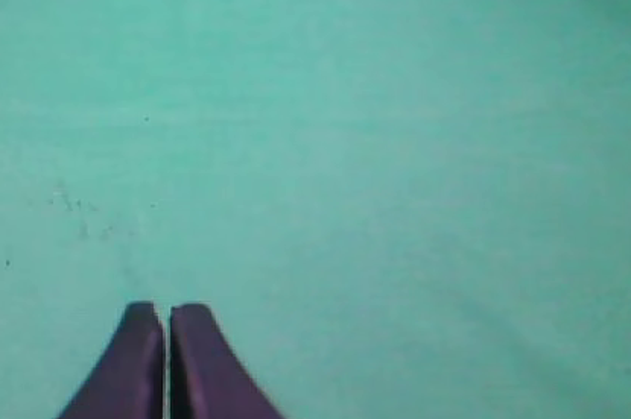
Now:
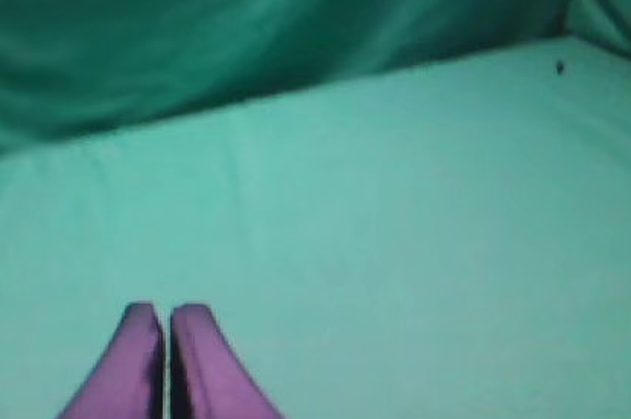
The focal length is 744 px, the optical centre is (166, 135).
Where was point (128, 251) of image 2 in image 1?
[53, 15]
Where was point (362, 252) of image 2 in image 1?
[299, 44]
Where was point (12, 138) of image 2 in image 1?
out of view
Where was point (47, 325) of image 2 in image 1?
out of view
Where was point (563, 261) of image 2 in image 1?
[498, 74]
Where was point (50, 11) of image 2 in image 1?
out of view
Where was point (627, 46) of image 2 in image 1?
out of view
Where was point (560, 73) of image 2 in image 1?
out of view
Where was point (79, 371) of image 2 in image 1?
out of view
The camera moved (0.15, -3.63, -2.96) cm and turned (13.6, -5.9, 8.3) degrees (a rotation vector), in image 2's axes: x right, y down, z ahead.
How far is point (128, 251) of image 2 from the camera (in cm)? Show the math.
Same point in image 1: (53, 15)
Lens distortion: small
With the camera's turn undone = (53, 15) rotated by (-13.6, 5.9, -8.3) degrees = (128, 204)
Shift in y = 204 - 251 = -47 px
Pixels from centre = 204 - 135 = 69 px
Depth = (focal length · move down - pixels from centre · move ahead) / shift = (744 · (-3.63) - 69 · (-2.96)) / (-47) = (-2700.72 - (-204.24)) / (-47) = -2496.48 / (-47) = 53.1 cm
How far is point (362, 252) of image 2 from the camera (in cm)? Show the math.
Same point in image 1: (299, 44)
Lens distortion: small
With the camera's turn undone = (299, 44) rotated by (-13.6, 5.9, -8.3) degrees = (377, 197)
Shift in y = 197 - 252 = -55 px
Pixels from centre = 197 - 135 = 62 px
Depth = (focal length · move down - pixels from centre · move ahead) / shift = (744 · (-3.63) - 62 · (-2.96)) / (-55) = (-2700.72 - (-183.52)) / (-55) = -2517.2 / (-55) = 45.8 cm
